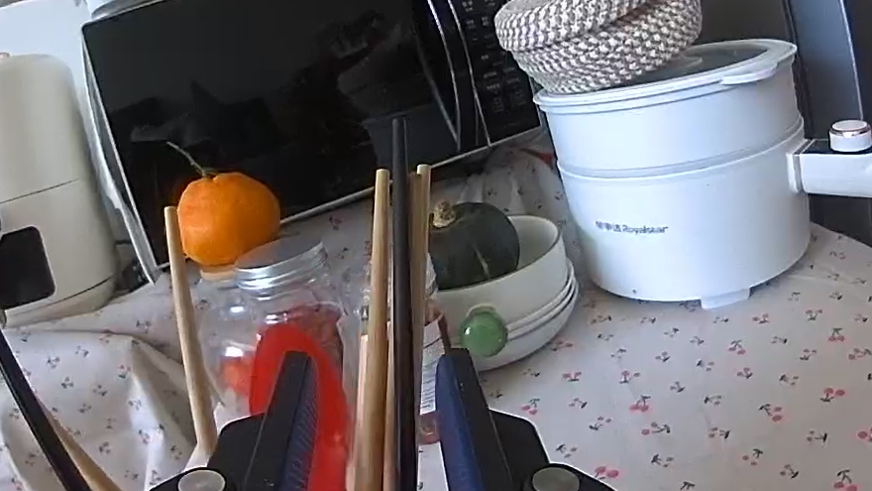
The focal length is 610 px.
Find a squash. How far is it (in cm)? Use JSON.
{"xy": [229, 215], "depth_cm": 44.2}
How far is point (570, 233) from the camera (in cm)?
62.6
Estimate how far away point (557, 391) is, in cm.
39.3
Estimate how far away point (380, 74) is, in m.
0.611
